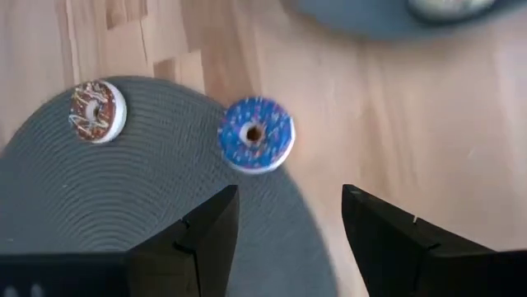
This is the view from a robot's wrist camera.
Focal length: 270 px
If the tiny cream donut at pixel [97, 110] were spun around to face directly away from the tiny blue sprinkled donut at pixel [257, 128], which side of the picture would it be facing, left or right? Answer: left
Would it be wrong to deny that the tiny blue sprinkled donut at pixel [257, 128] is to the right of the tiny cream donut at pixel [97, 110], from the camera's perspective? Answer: yes
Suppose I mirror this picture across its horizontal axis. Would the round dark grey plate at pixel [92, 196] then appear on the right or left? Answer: left
